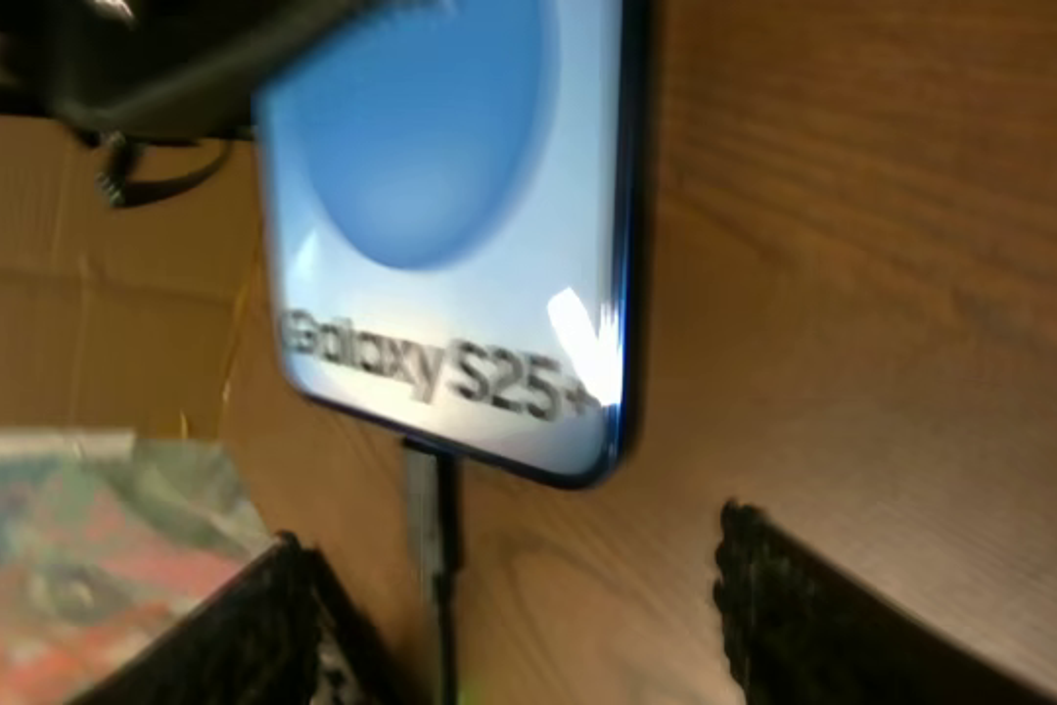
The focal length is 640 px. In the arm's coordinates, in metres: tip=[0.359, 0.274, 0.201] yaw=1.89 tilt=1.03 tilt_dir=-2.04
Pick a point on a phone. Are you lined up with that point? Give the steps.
Phone: pixel (451, 138)
Spot straight below the gripper: (939, 533)
Error right in the image ≈ 0.014 m (measured in the arm's xy plane; from this camera angle, the point appears left of the landing spot)
Error up in the image ≈ 0.059 m
Image right, in the arm's axes = (cos(yaw), sin(yaw)) = (cos(1.89), sin(1.89)) = (-0.314, 0.949)
Image up, in the arm's axes = (-sin(yaw), cos(yaw)) = (-0.949, -0.314)
Move = error right × image right + error up × image up = 0.014 × (-0.314, 0.949) + 0.059 × (-0.949, -0.314) = (-0.060, -0.005) m
Target = tip + move = (0.359, 0.274) + (-0.060, -0.005) = (0.299, 0.269) m
Distance to move = √((-0.060)² + (-0.005)²) = 0.060 m
Lined up (within 0.02 m)? 0.060 ≥ 0.02, so no
